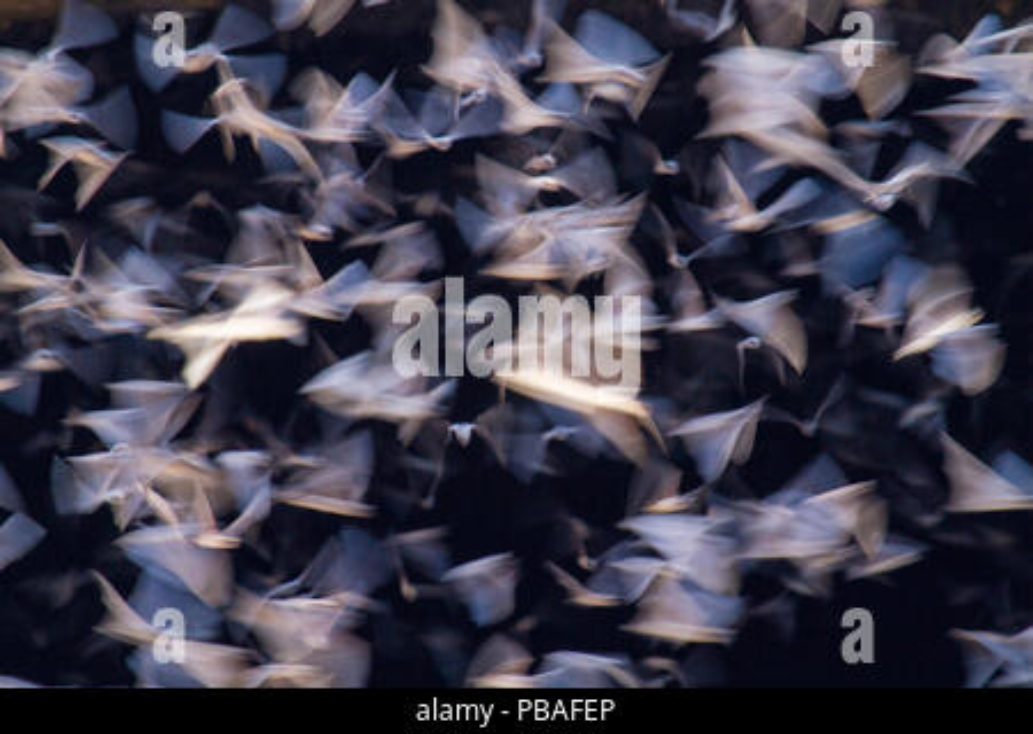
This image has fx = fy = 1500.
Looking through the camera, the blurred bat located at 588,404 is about 1.9 metres away.
